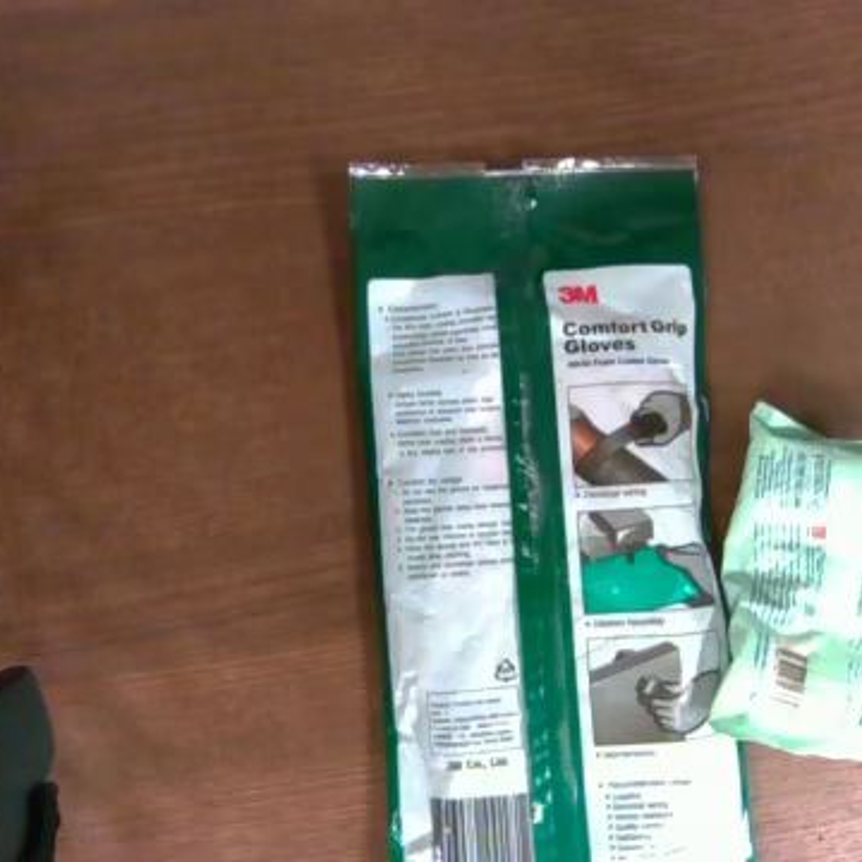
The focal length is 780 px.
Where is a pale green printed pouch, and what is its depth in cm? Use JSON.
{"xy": [839, 537], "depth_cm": 27.7}
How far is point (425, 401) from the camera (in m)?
0.301
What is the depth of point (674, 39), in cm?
33.3
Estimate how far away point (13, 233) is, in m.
0.316
